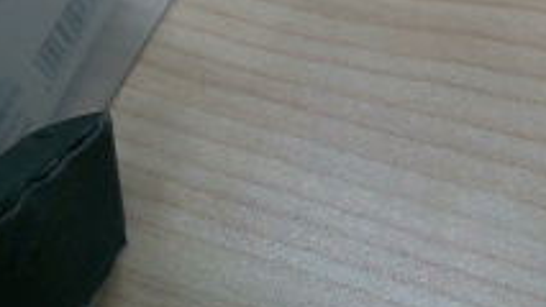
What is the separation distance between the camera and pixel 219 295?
0.095 meters

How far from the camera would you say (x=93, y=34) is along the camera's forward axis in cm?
10.2

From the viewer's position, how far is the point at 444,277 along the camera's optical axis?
0.092 m

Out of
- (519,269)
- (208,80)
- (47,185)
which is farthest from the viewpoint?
(208,80)

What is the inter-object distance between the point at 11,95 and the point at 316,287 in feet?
0.179

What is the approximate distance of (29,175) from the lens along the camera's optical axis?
67 millimetres

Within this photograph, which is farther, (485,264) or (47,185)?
(485,264)

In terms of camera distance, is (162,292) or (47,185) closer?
(47,185)

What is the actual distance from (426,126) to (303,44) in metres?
0.030

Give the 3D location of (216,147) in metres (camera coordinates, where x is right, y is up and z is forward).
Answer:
(-0.010, 0.001, 0.105)

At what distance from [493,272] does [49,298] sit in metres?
0.066

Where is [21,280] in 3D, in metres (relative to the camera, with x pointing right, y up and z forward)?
(-0.027, -0.014, 0.066)

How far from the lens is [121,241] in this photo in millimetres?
99

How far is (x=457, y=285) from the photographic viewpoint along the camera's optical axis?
9.1 centimetres

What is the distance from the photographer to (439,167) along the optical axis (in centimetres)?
9.9

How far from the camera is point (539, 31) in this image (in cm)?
10.6

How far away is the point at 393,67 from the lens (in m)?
0.107

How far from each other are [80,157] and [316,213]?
0.135 ft

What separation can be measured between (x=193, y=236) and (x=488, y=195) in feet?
0.170

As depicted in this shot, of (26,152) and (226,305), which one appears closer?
(26,152)

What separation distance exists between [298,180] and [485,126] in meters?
0.036

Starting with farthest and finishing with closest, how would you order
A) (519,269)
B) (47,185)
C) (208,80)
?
1. (208,80)
2. (519,269)
3. (47,185)

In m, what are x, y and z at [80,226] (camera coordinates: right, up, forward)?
(-0.024, -0.009, 0.076)
